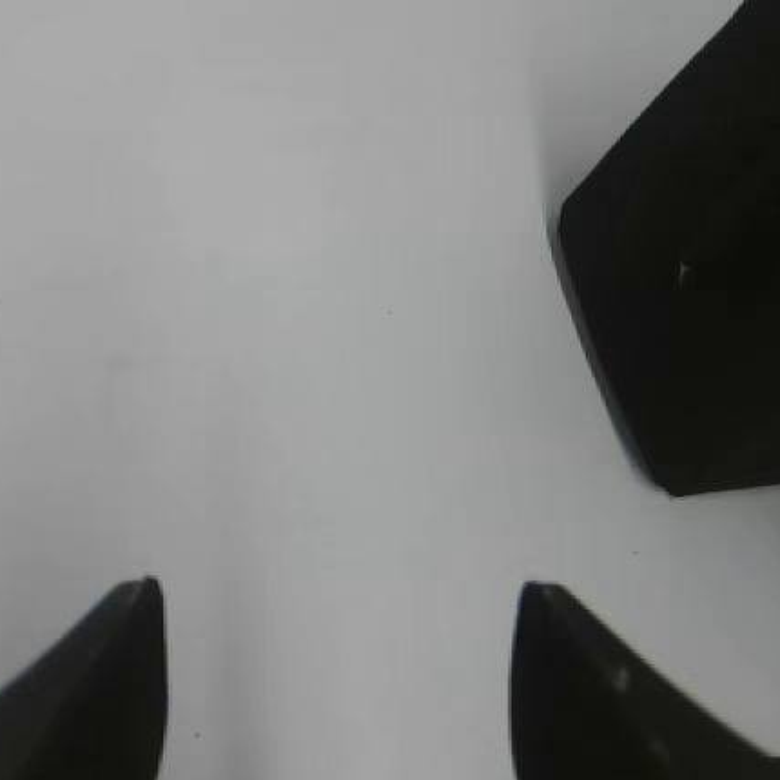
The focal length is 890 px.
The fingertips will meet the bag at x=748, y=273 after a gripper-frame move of 15 cm to the right, 1 cm up and 22 cm forward.
